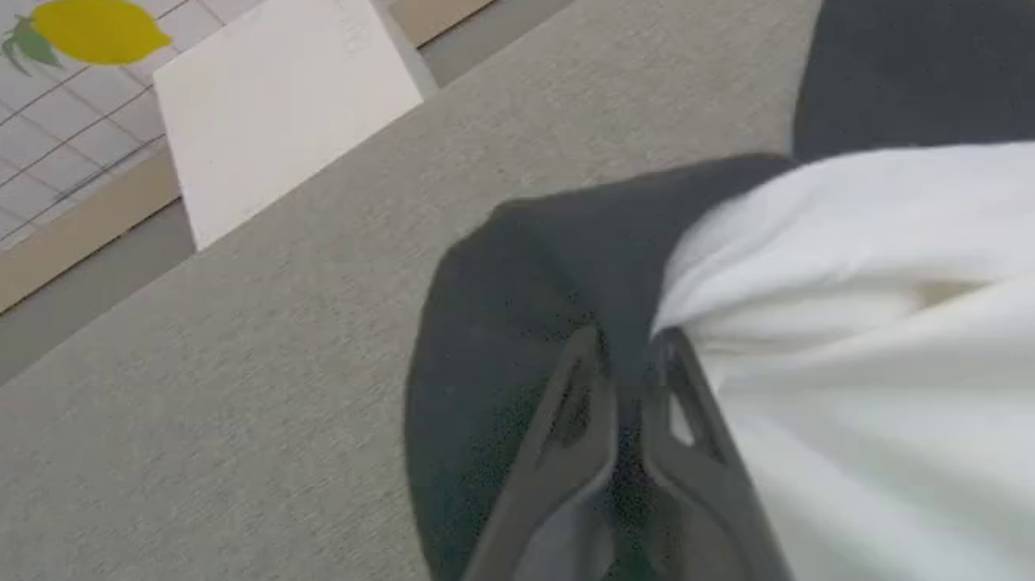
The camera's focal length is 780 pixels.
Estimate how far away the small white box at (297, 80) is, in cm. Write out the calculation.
True span ~ 23.3 cm
Edges: (174, 163), (391, 19)
Span in the image = sqrt((391 - 174)**2 + (163 - 19)**2) = 260 px
Distance from the camera = focal length * true span / span in the image = 780 * 23.3 / 260 = 69.9 cm
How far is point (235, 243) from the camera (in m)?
0.318
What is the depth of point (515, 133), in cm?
29.3
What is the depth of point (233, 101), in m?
0.703
